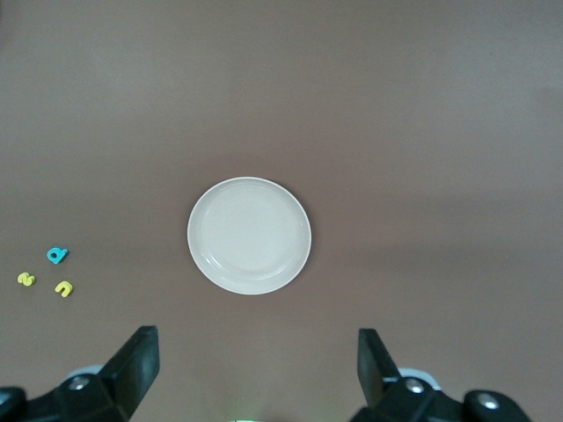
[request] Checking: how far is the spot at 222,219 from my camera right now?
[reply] Around 22.0 inches.
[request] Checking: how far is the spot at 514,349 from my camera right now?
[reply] Around 23.5 inches.
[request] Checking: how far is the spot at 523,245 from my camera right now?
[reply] Around 21.7 inches.
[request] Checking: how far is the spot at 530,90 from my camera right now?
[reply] Around 19.4 inches.
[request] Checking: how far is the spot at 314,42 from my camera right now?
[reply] Around 19.3 inches.
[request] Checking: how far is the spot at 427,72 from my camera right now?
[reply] Around 19.4 inches.
